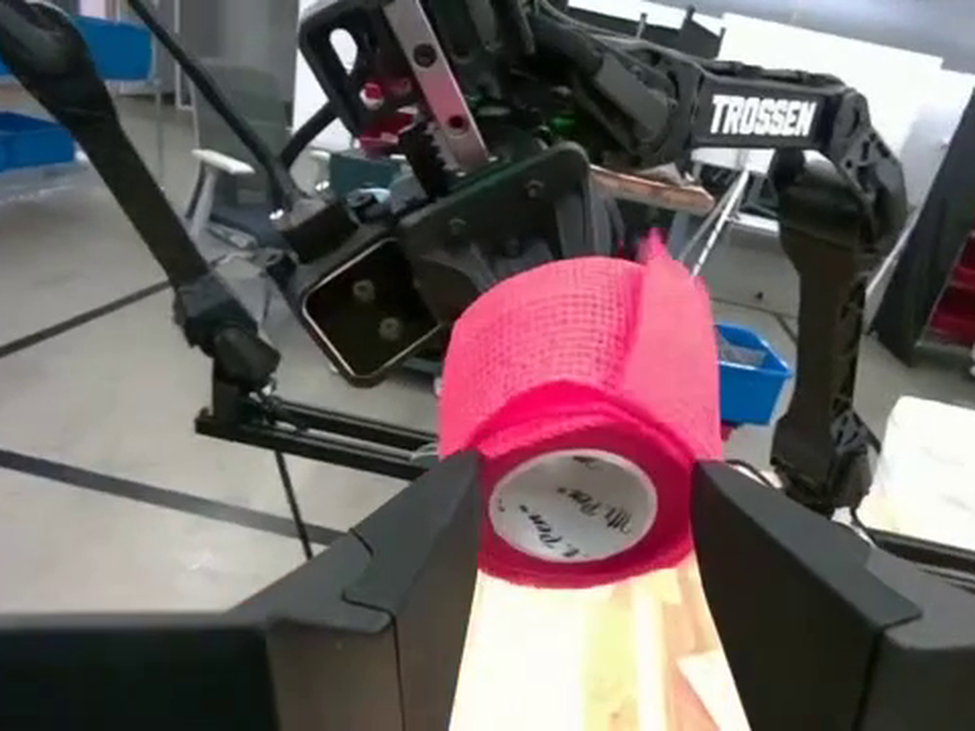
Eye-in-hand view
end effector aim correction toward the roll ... Left 2 millimetres, then up 18 millimetres.
